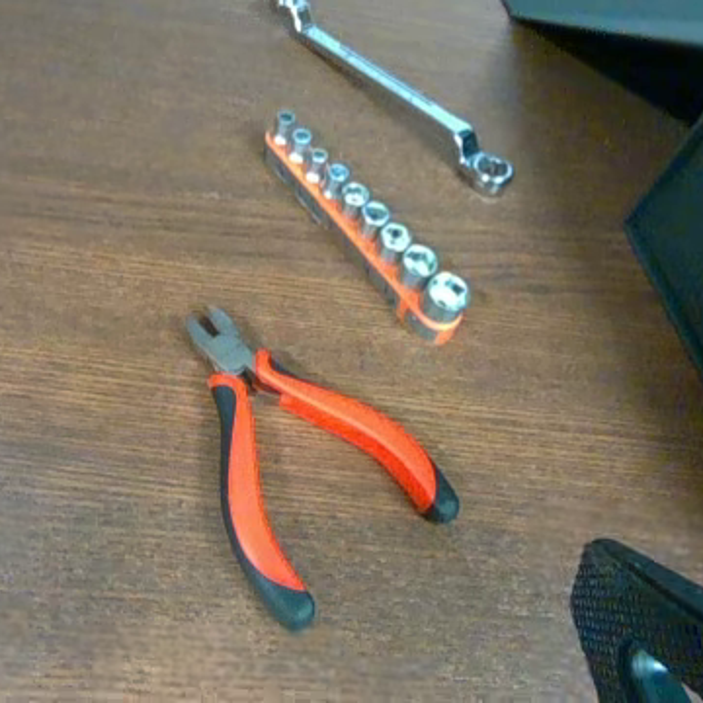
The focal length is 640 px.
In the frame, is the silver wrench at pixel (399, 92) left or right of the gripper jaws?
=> right
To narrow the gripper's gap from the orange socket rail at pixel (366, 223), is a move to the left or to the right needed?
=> right
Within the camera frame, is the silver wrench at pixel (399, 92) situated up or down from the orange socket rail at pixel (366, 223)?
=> up
